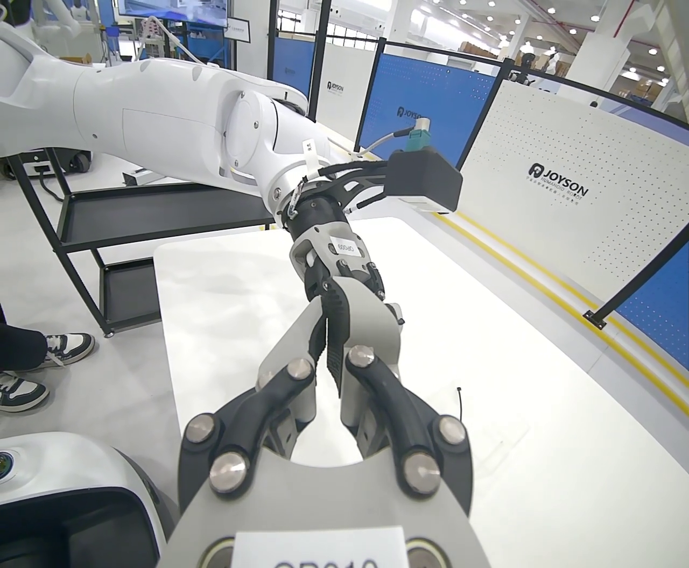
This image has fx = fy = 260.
The point at (599, 85) vs the point at (189, 210), which is nearer the lens?
Answer:
the point at (189, 210)
The point at (582, 38) vs the point at (490, 23), which is nearer the lens?
Answer:
the point at (582, 38)
The point at (102, 544) vs the point at (417, 23), which is nearer the lens?
Answer:
the point at (102, 544)
Check whether the distance from the camera to the point at (190, 165) is below 0.4 m. True or false?
Answer:
true
The point at (102, 544) and the point at (582, 38): distance? Give it in m. Roughly is fine.
Answer:
6.3 m
